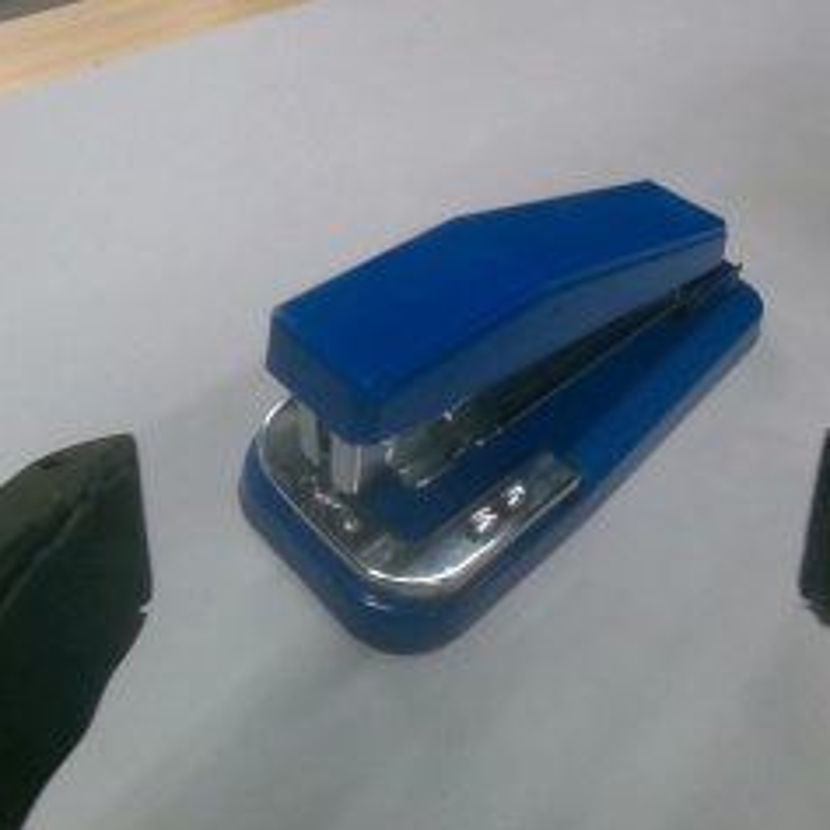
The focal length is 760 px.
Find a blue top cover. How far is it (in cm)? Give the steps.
Location: (516, 278)
Opposite edges: (457, 217), (527, 358)
Span in the image = sqrt((527 - 457)^2 + (358 - 217)^2) = 157 px
Physical span: about 2.7 cm
Depth = focal length * physical span / span in the image = 760 * 2.7 / 157 = 13.1 cm
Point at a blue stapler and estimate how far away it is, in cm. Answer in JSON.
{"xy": [495, 362], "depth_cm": 12.5}
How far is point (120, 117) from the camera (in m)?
0.247
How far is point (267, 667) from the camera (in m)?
0.137
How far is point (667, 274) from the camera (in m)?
0.158
